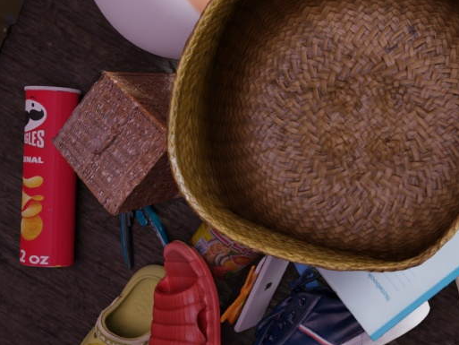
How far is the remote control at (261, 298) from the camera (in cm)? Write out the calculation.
Edge pixels: (274, 257), (239, 332)
Real size parallel to the image plane ≈ 9.8 cm
Size in the image = √((274 − 239)² + (332 − 257)²) = 83 px
Focal length ≈ 820 px
Depth = focal length × real size / size in the image = 820 × 9.8 / 83 = 96.8 cm
